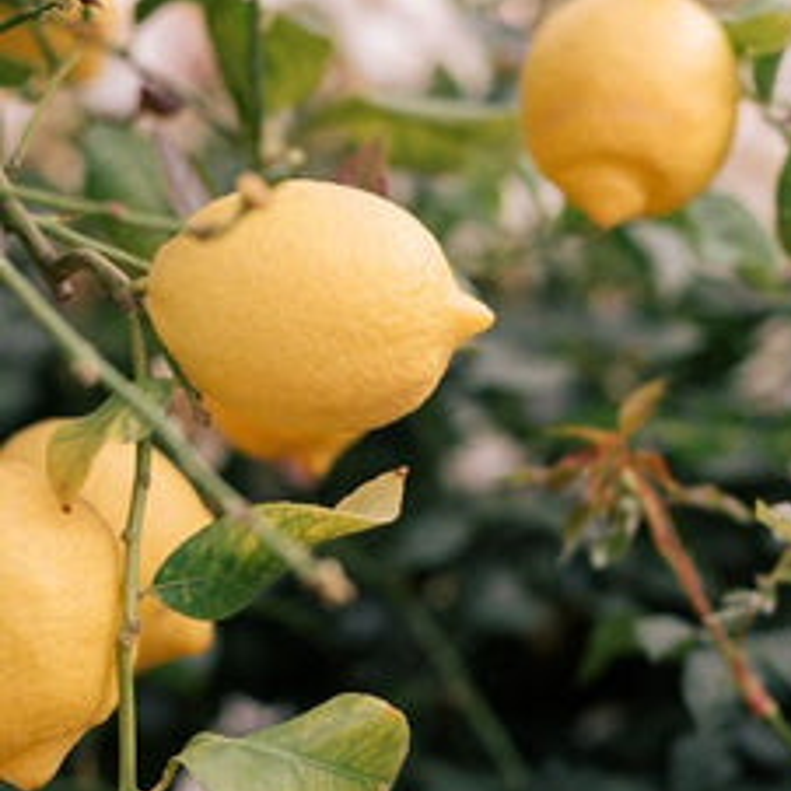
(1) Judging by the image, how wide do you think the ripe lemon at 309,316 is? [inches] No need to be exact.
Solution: 3 inches
